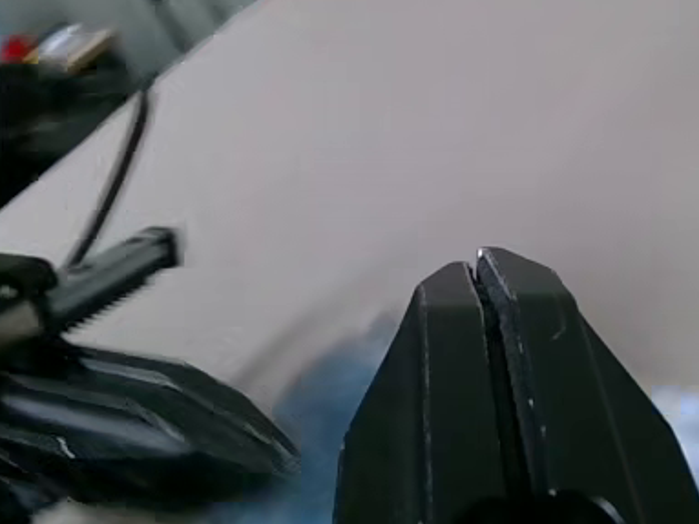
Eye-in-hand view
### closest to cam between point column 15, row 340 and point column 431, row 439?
Point column 431, row 439

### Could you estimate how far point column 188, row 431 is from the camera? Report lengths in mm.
137mm

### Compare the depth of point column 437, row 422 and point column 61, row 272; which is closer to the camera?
Point column 437, row 422

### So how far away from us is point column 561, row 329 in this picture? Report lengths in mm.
73mm

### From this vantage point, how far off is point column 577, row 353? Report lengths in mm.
71mm

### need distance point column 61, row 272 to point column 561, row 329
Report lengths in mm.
139mm

